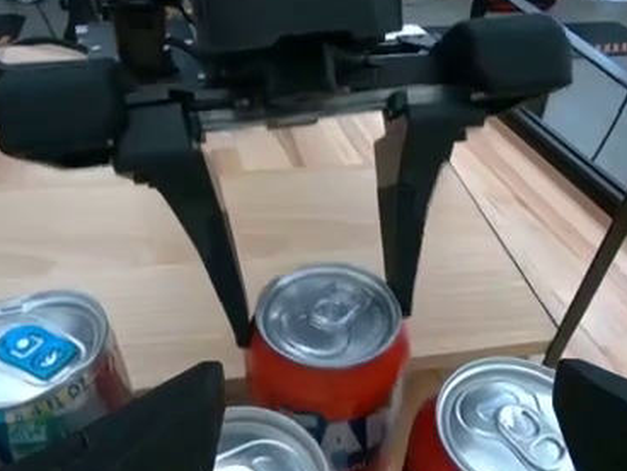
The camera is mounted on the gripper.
[request] How big is the sideways gap from the hand to the red aluminium can at x=326, y=371, and which way?
[reply] Left 1.6cm
[request] please estimate depth for the red aluminium can at x=326, y=371
[reply] Around 18.8cm
